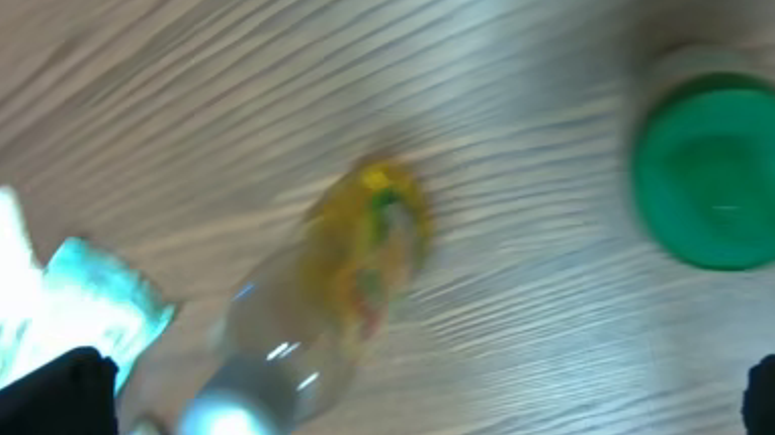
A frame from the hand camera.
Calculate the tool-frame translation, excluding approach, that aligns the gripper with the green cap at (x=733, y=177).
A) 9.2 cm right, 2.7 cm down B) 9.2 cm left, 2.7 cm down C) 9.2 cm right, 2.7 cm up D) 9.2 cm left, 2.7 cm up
A
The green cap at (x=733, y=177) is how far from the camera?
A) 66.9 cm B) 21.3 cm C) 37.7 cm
B
